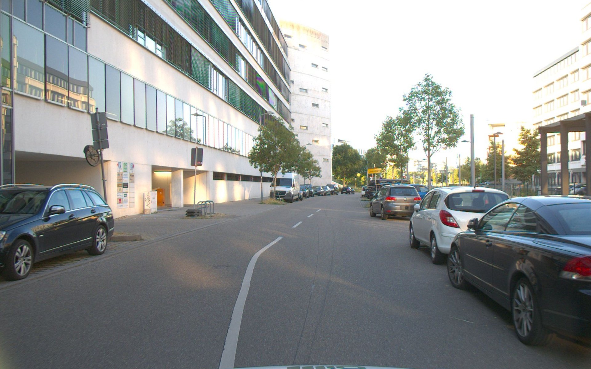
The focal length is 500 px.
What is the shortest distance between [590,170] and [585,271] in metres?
6.70

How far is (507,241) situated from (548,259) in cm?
101

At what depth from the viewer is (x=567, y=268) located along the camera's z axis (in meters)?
4.33

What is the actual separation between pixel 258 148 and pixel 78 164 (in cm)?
2009

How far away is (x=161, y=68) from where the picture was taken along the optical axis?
26.8 m

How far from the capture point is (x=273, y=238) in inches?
562

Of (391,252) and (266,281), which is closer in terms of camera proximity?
(266,281)

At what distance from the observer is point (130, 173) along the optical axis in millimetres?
23264

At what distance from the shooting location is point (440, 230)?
9.58m

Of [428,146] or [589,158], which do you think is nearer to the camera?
[589,158]

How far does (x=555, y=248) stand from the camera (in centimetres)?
460

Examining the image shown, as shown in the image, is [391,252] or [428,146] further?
[428,146]

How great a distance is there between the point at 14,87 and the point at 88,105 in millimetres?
4702

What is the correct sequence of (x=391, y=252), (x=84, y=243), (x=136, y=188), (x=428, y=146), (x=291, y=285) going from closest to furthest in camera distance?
1. (x=291, y=285)
2. (x=84, y=243)
3. (x=391, y=252)
4. (x=136, y=188)
5. (x=428, y=146)

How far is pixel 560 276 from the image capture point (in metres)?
4.40

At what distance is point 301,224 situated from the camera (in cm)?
1911

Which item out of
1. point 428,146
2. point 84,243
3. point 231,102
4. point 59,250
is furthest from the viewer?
point 231,102

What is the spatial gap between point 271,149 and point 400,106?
44.1 ft

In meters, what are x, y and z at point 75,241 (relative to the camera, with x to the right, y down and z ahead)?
(-4.31, 1.10, 9.52)

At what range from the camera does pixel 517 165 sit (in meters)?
63.1

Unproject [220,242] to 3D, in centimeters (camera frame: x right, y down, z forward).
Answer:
(-216, 156, 1341)

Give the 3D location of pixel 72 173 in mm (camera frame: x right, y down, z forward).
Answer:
(-9898, -333, 21620)

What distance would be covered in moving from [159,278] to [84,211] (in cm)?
295
